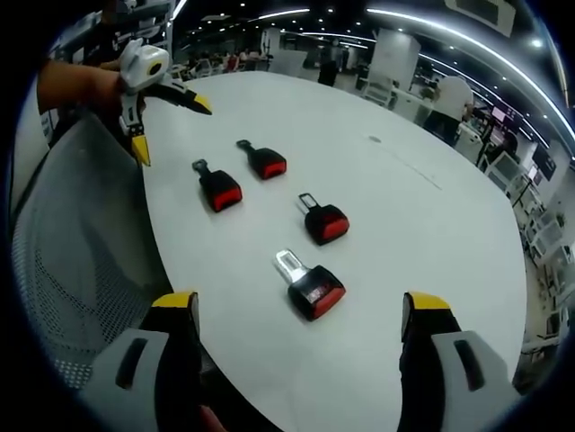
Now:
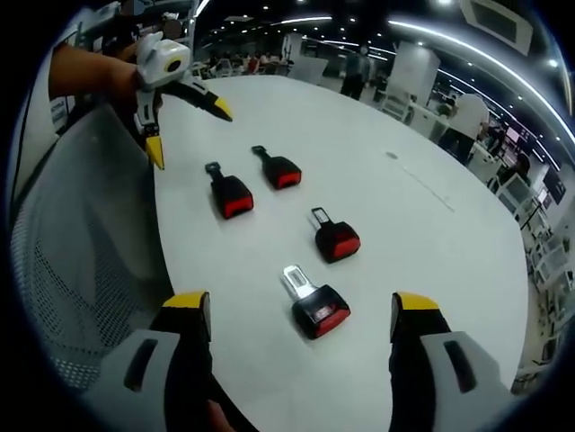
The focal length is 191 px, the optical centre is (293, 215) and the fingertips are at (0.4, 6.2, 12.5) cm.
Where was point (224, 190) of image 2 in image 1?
[212, 185]
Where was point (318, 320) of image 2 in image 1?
[314, 300]
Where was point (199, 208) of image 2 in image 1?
[190, 204]
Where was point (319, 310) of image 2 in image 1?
[314, 291]
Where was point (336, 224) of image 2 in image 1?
[324, 207]
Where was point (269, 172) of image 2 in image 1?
[255, 164]
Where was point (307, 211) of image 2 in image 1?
[295, 197]
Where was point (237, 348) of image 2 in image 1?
[234, 338]
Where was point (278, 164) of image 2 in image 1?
[263, 155]
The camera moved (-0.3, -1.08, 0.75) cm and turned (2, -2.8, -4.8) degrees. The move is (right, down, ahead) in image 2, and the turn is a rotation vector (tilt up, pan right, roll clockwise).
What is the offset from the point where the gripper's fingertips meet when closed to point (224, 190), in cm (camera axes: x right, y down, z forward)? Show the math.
Same point in image 1: (212, 185)
Lens distortion: small
Corrected for the turn = (212, 185) rotated by (-2, 2.8, 4.8) degrees = (226, 186)
Parallax in y = 186 - 190 = -4 px, too small to triangulate
Estimated depth: about 27.2 cm
Right of the camera: about -10.5 cm
Down from the camera: about -3.8 cm
Offset = (right, down, depth) - fingertips = (-10.5, -3.8, 27.2) - (0.4, 6.2, 12.5) = (-10.9, -10.0, 14.7) cm
Would the fingertips close on that exact spot? no
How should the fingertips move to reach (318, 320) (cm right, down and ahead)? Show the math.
Same point in image 1: (314, 300)
Lens distortion: too large to triangulate
Estimated depth: about 17.1 cm
Right of the camera: about 2.5 cm
Down from the camera: about 10.7 cm
Offset = (right, down, depth) - fingertips = (2.5, 10.7, 17.1) - (0.4, 6.2, 12.5) = (2.1, 4.5, 4.6) cm
Would the fingertips close on that exact spot? no
